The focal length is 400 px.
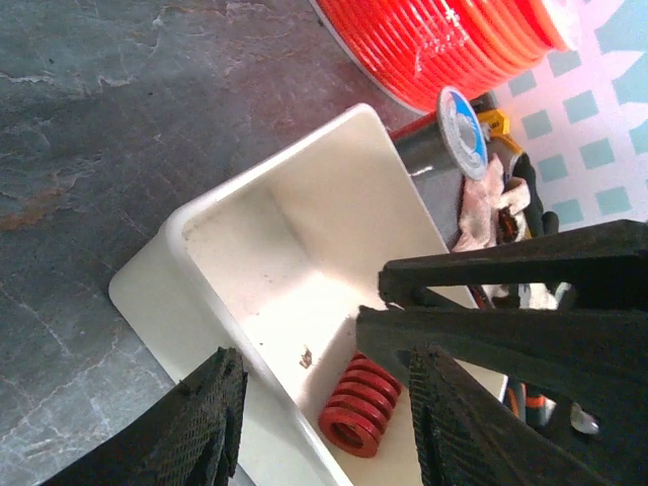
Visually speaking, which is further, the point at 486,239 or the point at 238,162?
the point at 486,239

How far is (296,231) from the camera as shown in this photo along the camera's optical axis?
0.205 meters

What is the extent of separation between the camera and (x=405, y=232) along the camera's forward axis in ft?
0.589

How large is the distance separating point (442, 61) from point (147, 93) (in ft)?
0.714

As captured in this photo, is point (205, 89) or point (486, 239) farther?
point (486, 239)

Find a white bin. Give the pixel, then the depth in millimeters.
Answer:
(219,217), 174 millimeters

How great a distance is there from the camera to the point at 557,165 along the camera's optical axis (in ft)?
1.669

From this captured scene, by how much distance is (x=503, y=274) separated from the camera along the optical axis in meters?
0.121

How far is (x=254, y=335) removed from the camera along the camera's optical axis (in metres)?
0.171

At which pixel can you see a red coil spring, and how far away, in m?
(359,405), 0.176 m

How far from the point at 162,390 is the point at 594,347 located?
135mm

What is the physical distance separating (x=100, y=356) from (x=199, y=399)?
8.2 cm

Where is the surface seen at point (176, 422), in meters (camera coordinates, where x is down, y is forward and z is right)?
(0.028, 0.063, -0.025)

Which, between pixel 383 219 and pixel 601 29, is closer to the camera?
pixel 383 219

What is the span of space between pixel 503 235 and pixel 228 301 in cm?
29.1

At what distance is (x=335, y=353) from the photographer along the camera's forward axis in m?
0.205

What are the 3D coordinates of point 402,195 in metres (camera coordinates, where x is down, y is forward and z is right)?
(-0.022, 0.171, 0.031)

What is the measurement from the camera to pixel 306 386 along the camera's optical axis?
186 mm

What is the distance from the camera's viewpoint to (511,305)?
339 mm
